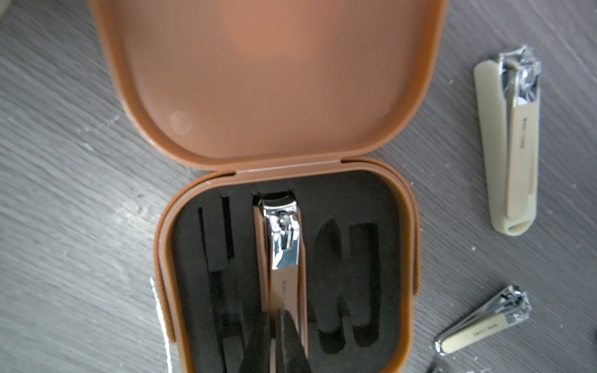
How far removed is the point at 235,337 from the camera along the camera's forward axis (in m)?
0.085

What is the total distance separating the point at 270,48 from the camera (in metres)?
0.071

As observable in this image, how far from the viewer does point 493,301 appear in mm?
137

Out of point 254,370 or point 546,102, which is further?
point 546,102

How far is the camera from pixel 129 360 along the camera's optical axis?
99mm

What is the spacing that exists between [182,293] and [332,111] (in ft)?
0.263

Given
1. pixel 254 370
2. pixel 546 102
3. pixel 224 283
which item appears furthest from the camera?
pixel 546 102

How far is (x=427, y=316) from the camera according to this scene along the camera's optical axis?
0.427 feet

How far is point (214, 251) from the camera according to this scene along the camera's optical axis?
79mm

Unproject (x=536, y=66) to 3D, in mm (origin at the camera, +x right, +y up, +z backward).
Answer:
(104, 49, -109)

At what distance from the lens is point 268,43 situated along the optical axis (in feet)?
0.233

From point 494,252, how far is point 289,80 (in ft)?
0.466

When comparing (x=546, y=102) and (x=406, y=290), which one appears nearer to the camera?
(x=406, y=290)

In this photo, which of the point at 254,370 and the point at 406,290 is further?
the point at 406,290

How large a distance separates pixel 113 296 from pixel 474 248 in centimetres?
18.1

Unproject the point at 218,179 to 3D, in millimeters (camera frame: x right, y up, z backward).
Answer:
(-27, 2, -74)

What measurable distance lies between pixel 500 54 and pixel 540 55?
0.096 feet

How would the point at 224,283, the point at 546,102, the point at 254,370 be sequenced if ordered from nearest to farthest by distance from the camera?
the point at 254,370 → the point at 224,283 → the point at 546,102

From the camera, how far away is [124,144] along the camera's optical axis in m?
0.087

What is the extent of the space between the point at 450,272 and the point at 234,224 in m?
0.120

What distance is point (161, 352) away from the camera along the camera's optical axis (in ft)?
0.334

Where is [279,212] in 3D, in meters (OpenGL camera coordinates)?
(-0.007, -0.008, -0.079)

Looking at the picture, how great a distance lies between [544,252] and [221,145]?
184 mm
